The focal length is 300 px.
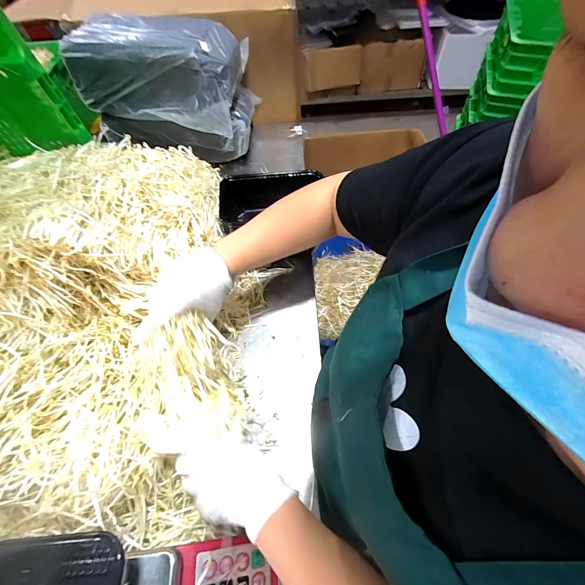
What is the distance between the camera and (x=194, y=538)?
14.01 inches

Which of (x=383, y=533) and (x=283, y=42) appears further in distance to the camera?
(x=283, y=42)

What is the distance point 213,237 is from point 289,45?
25.53 inches

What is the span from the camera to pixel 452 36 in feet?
5.946

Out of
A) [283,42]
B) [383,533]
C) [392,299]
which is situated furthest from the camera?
[283,42]

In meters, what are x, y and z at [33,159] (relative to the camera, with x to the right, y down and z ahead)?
(-0.442, -0.227, 0.515)

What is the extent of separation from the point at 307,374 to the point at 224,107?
54.9 cm

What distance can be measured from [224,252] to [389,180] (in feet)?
0.698

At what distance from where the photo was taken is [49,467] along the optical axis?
0.338 meters

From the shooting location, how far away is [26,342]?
366 mm

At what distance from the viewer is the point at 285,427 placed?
42.5cm

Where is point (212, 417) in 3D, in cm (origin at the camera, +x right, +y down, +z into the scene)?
(-9.0, 14.2, 34.2)

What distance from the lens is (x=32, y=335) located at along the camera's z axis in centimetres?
37.7

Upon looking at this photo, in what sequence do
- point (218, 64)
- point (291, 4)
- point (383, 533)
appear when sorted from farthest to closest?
point (291, 4) → point (218, 64) → point (383, 533)

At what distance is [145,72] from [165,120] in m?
0.083

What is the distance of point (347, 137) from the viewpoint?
131.9 cm

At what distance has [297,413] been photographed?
43.6 centimetres

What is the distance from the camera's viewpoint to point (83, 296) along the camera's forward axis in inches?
17.17

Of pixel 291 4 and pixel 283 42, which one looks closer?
pixel 291 4

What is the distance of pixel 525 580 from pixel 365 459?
3.53 inches

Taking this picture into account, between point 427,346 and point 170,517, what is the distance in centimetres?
36.8

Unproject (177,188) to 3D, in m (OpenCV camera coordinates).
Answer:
(-0.187, -0.168, 0.488)

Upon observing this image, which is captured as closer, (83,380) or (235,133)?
(83,380)
